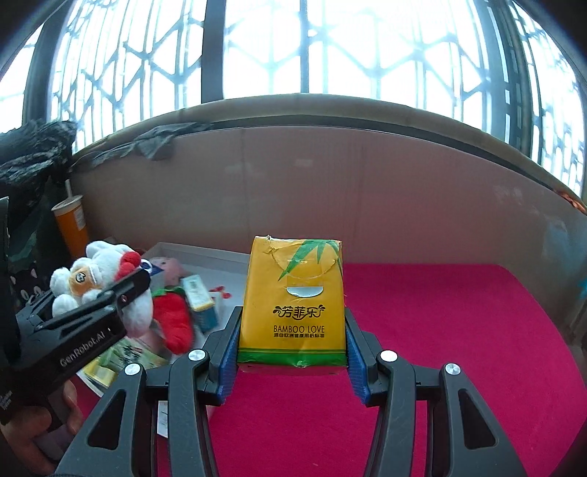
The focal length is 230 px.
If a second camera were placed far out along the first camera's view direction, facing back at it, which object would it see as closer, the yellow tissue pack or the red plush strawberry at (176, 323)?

the red plush strawberry

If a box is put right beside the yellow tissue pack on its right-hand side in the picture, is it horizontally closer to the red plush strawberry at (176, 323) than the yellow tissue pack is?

no

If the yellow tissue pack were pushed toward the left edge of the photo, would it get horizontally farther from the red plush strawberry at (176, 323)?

no

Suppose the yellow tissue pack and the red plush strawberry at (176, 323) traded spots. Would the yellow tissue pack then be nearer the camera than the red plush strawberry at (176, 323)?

no

